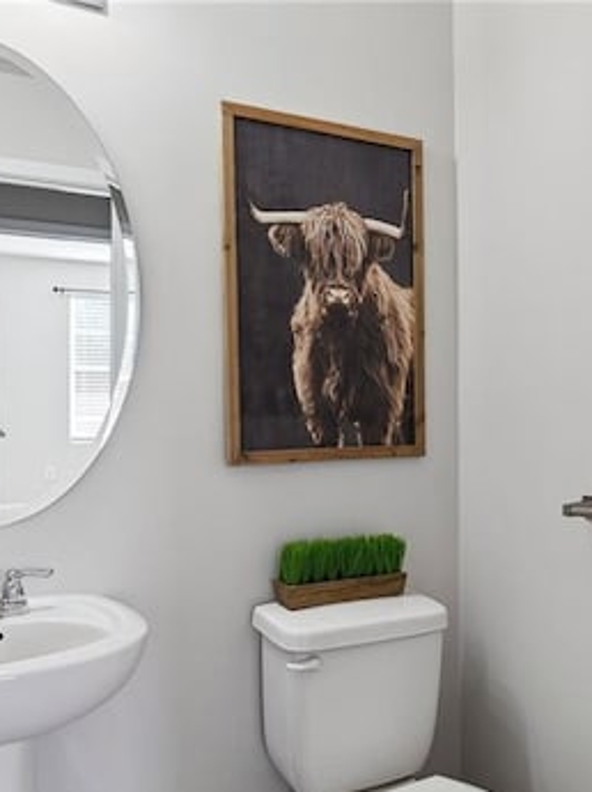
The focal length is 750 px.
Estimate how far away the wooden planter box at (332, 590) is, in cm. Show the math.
Edges: (273, 595), (406, 587)
Real size ≈ 30.0 cm
Apparent size = √((406 - 273)² + (595 - 587)²) = 133 px
Depth = focal length · real size / apparent size = 750 · 30.0 / 133 = 169.2 cm
